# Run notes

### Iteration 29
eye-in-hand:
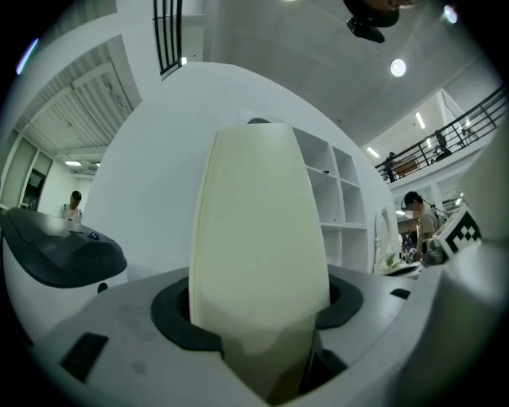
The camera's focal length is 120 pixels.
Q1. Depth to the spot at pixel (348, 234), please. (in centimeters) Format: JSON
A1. {"value_cm": 82.6}

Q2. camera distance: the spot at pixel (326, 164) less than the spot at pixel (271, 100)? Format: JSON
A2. {"value": true}

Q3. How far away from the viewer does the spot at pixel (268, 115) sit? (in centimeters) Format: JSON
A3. {"value_cm": 66.4}

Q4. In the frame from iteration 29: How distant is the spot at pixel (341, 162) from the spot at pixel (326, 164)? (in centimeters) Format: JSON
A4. {"value_cm": 30.1}

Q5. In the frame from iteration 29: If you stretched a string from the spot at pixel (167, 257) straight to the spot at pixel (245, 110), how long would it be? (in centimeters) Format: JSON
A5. {"value_cm": 96.7}


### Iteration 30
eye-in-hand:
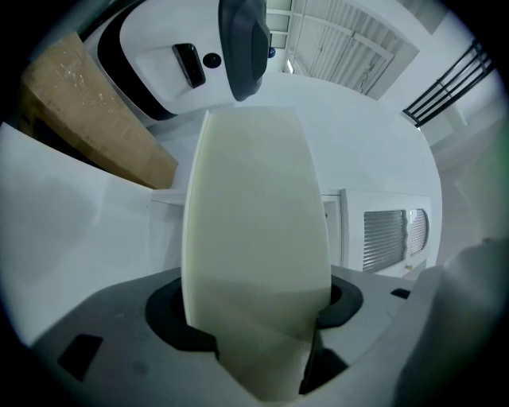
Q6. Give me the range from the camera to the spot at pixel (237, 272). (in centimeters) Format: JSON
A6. {"value_cm": 6.6}

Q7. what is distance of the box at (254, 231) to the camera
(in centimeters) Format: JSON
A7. {"value_cm": 7.4}

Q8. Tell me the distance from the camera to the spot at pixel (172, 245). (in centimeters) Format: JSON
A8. {"value_cm": 33.2}

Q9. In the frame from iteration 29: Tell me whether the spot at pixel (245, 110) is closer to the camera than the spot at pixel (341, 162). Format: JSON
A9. {"value": true}


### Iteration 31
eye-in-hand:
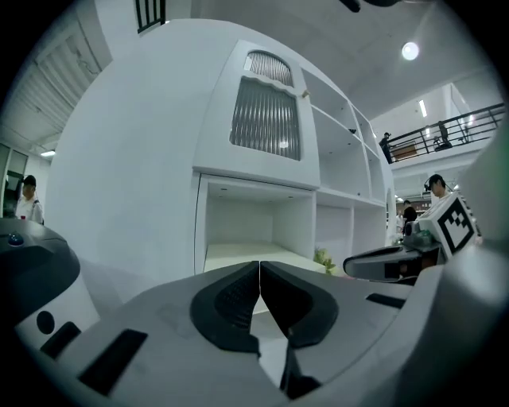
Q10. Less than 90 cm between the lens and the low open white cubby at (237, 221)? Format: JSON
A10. {"value": true}

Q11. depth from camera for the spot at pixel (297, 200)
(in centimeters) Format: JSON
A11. {"value_cm": 34.4}

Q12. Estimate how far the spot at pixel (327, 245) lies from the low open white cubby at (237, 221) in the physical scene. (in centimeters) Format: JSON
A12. {"value_cm": 55.7}

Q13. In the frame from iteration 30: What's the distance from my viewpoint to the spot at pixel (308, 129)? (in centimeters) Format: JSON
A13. {"value_cm": 57.5}

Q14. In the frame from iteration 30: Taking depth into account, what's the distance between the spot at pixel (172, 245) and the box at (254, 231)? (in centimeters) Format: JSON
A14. {"value_cm": 39.2}

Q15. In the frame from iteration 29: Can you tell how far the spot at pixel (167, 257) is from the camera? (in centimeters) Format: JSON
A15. {"value_cm": 54.1}

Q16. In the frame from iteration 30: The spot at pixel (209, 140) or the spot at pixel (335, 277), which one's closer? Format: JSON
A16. {"value": "spot at pixel (335, 277)"}

